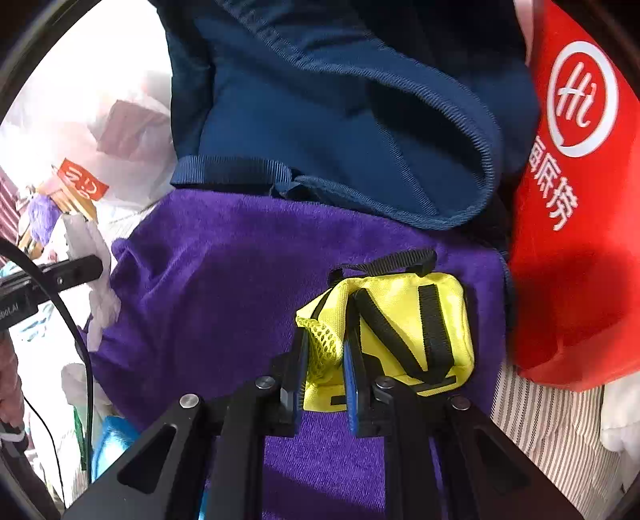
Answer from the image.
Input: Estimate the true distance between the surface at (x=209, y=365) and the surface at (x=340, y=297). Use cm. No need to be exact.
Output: Approximately 12 cm.
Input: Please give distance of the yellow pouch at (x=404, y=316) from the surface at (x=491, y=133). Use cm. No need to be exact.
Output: About 11 cm.
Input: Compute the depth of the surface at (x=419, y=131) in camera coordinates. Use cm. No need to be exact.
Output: I'd say 14 cm.
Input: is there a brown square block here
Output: no
